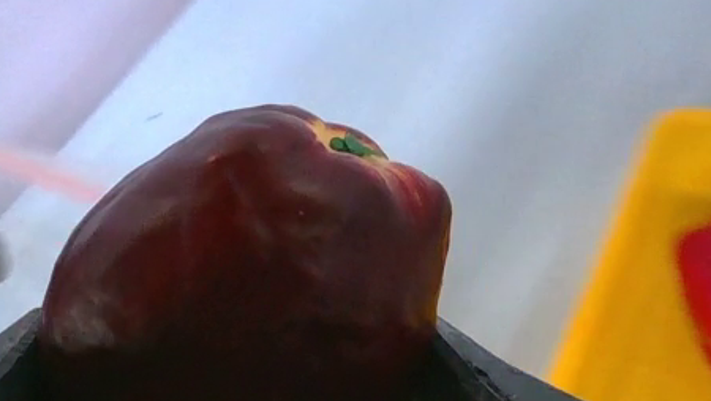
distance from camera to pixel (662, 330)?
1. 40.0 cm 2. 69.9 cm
1. 40.0 cm
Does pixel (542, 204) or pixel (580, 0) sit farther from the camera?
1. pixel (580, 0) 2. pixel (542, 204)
1. pixel (580, 0)
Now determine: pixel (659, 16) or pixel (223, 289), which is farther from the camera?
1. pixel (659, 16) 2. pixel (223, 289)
1. pixel (659, 16)
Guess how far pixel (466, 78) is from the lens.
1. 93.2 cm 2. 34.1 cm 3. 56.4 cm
3. 56.4 cm
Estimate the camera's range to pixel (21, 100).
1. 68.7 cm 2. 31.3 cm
1. 68.7 cm
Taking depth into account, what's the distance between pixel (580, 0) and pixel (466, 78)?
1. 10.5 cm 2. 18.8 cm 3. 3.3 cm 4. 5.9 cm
1. 10.5 cm
